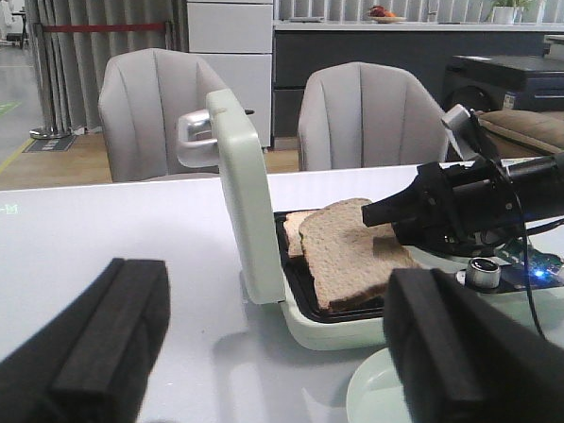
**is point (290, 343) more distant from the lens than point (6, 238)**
no

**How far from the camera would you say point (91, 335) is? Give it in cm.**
7.8

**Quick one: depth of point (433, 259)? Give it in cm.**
54.7

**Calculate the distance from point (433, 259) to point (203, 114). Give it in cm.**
31.1

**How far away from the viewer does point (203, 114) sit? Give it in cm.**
50.4

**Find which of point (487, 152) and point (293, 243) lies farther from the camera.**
point (293, 243)

